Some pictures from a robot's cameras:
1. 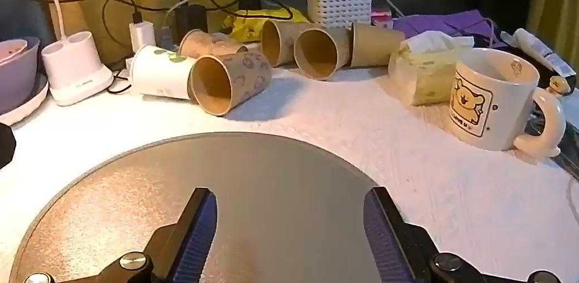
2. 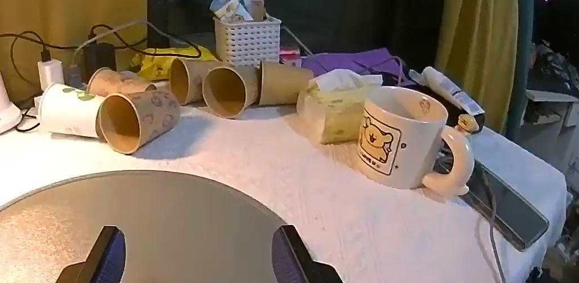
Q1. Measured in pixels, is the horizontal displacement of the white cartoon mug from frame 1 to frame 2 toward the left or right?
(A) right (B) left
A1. B

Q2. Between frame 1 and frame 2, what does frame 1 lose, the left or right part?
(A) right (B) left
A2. A

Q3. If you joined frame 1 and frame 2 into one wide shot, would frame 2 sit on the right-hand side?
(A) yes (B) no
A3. A

